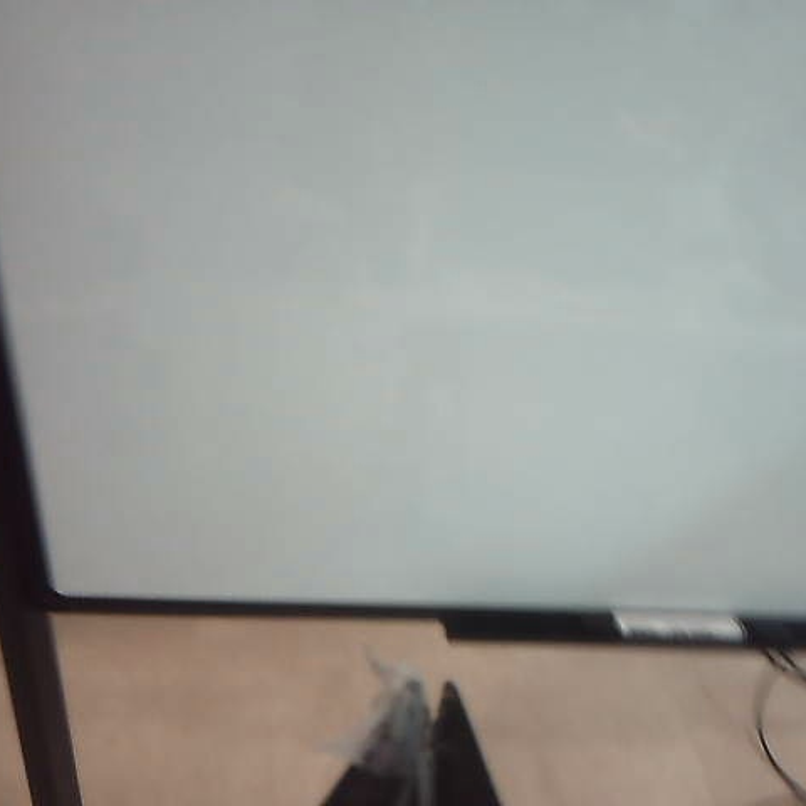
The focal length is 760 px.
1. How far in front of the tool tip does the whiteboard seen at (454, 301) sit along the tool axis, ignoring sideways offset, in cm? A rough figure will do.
40 centimeters
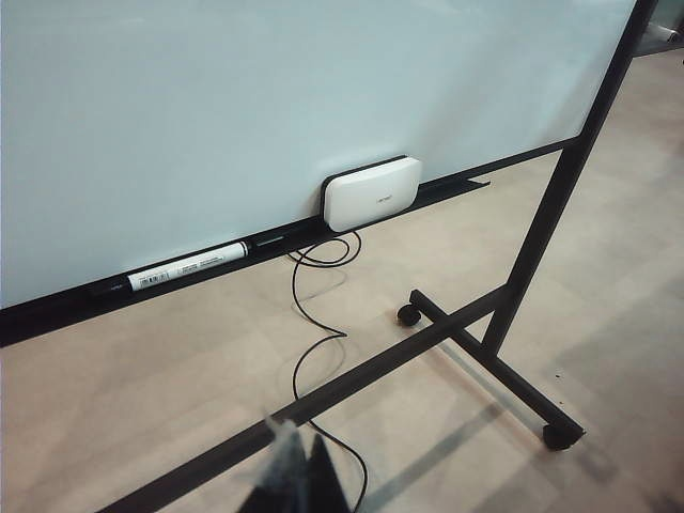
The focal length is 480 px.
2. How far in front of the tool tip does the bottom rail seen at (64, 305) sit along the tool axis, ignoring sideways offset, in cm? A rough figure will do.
25 centimeters
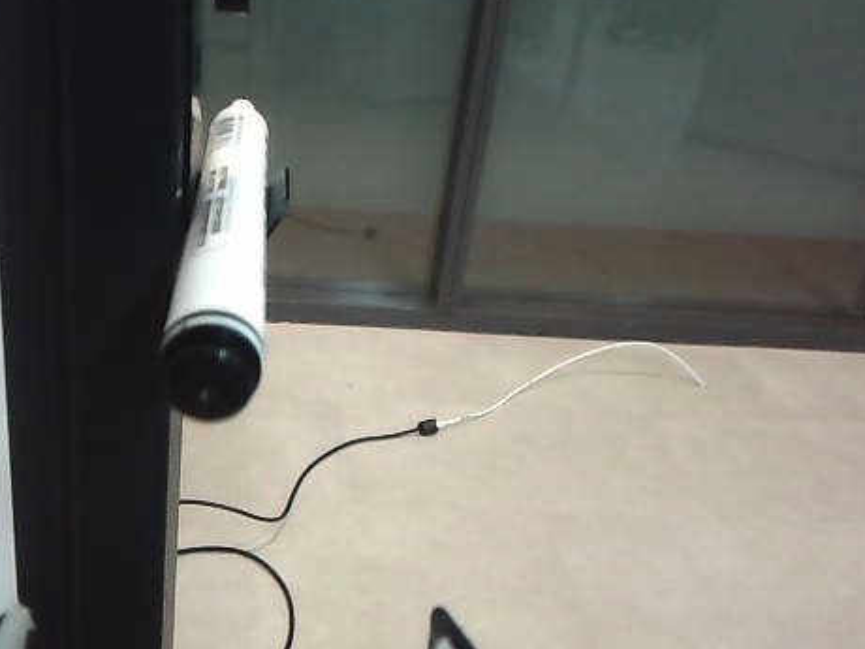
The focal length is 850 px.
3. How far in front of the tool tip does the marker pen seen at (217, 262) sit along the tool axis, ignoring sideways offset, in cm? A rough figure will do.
6 centimeters
